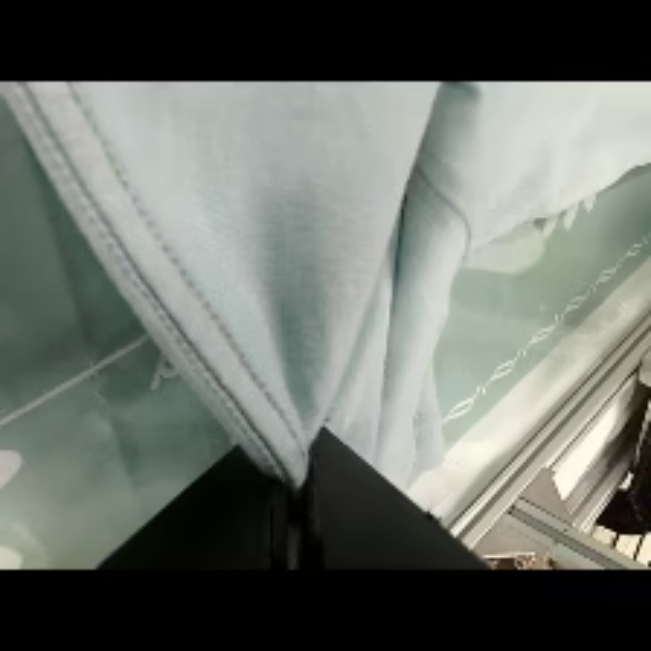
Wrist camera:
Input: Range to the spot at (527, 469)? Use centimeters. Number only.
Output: 35.8
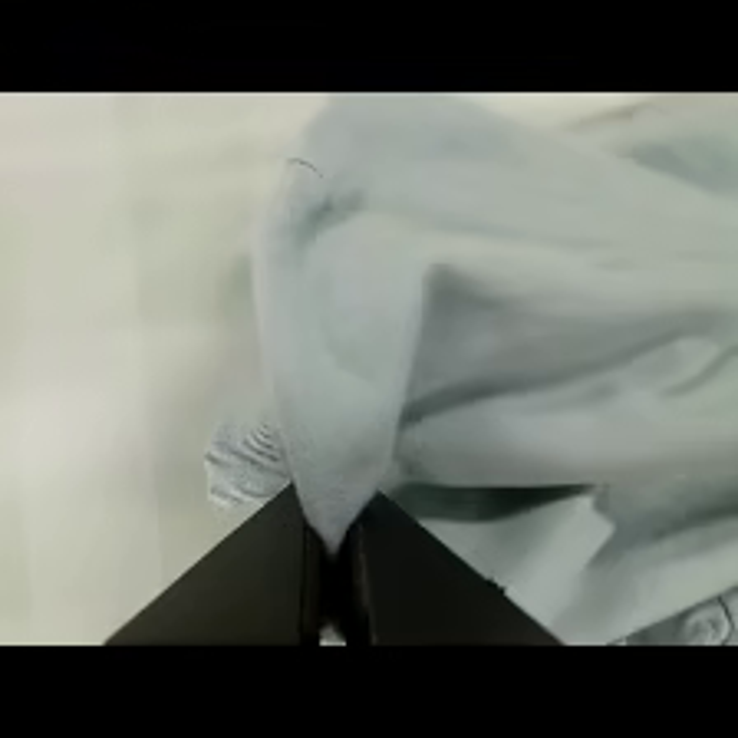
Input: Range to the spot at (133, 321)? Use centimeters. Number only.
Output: 22.5
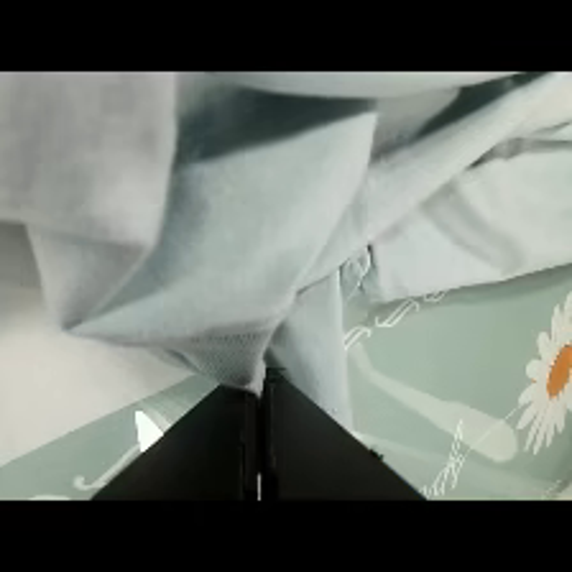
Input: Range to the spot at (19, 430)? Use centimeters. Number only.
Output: 16.5
